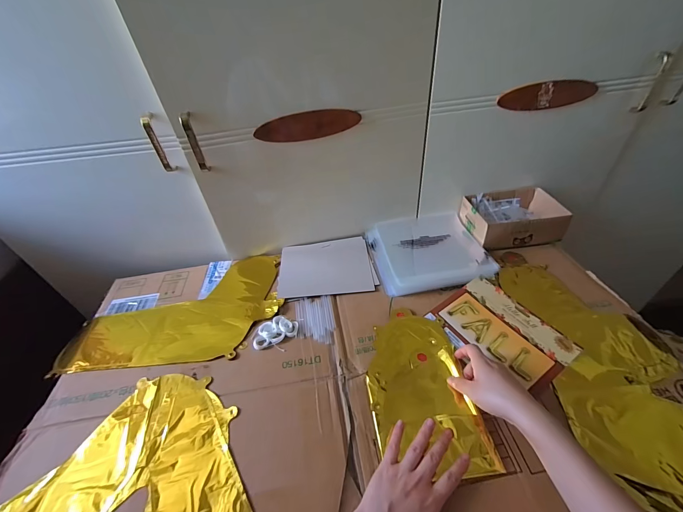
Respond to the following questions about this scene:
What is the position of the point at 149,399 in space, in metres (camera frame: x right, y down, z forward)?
(-0.301, 0.225, 0.475)

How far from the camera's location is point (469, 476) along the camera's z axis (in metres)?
0.382

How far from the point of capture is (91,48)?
116.9cm

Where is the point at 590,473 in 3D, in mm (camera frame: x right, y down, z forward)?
(253, 220, 308)

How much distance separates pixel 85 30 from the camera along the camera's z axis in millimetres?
1150

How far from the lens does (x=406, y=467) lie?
371 millimetres

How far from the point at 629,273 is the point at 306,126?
131.8cm

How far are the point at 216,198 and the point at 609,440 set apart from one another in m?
0.735

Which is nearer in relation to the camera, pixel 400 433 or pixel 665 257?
pixel 400 433

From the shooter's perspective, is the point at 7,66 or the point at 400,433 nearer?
the point at 400,433

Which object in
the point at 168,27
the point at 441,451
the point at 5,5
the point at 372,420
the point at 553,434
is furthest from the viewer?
the point at 5,5

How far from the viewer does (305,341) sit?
53.6 cm

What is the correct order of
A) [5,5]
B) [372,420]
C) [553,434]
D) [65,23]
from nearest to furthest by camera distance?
[553,434], [372,420], [5,5], [65,23]

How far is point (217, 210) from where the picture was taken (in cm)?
63.1

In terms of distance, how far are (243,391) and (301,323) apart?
5.63 inches

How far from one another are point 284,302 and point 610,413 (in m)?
0.530

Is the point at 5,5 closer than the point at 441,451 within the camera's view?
No

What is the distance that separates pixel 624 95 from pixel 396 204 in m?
0.503

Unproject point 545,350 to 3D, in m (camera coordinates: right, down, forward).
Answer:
(0.328, 0.151, 0.487)

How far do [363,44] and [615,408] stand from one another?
77.7cm

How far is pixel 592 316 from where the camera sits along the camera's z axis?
53.8 cm

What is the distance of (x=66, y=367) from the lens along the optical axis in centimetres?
54.8

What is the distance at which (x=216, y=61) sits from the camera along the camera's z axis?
0.549m
